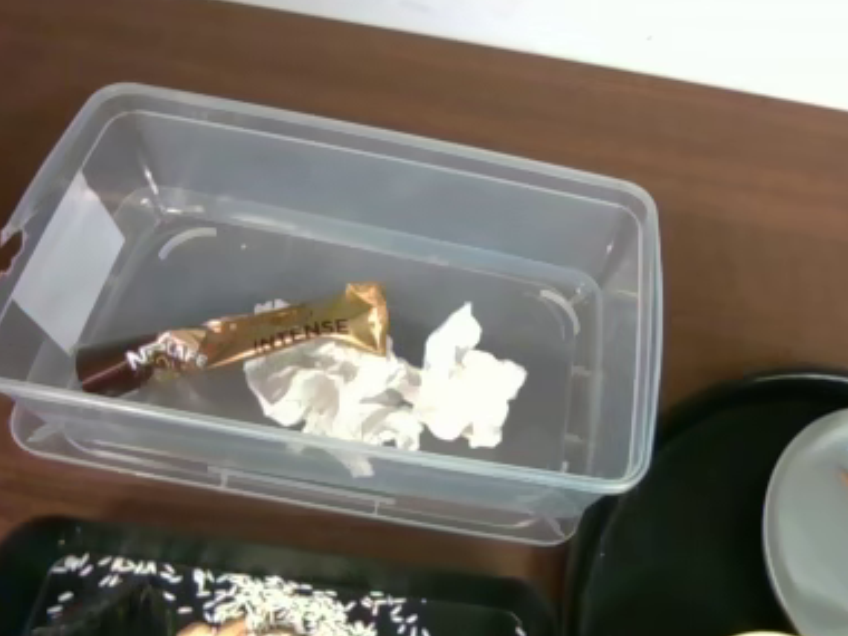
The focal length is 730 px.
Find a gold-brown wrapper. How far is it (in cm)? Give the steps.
Location: (347, 318)
Edges: (76, 363), (387, 316)
Size in the image = sqrt((387 - 76)^2 + (363 - 316)^2) = 315 px
Real size ≈ 16.5 cm
Distance = focal length * real size / size in the image = 730 * 16.5 / 315 = 38.2 cm
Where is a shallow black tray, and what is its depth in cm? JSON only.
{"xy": [471, 608], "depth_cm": 39.4}
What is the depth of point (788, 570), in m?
0.43
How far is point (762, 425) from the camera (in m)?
0.48
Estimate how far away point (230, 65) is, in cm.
55.1
